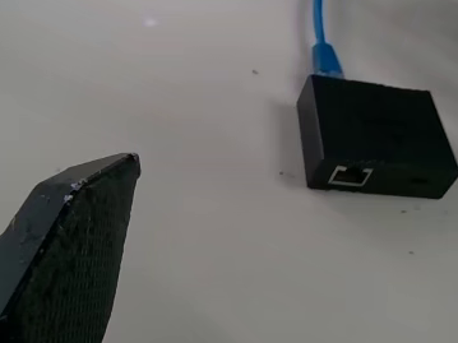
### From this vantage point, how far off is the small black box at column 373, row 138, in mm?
About 181 millimetres.

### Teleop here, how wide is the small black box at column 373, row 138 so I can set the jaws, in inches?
About 2.2 inches.

